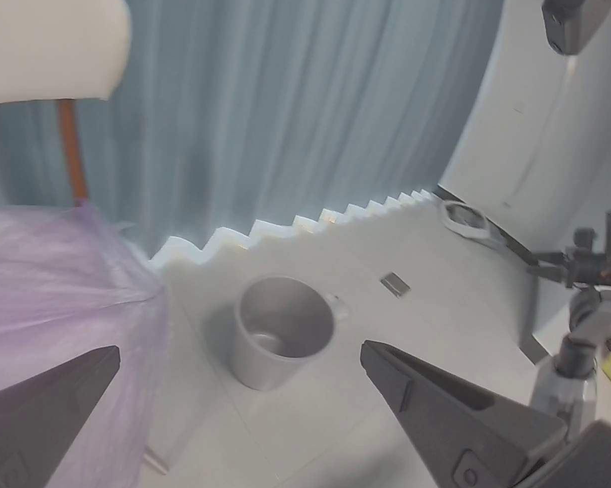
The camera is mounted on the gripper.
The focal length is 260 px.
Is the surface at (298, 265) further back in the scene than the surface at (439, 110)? No
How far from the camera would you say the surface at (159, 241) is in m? 0.751 metres
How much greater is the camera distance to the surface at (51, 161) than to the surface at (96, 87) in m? 0.184 metres
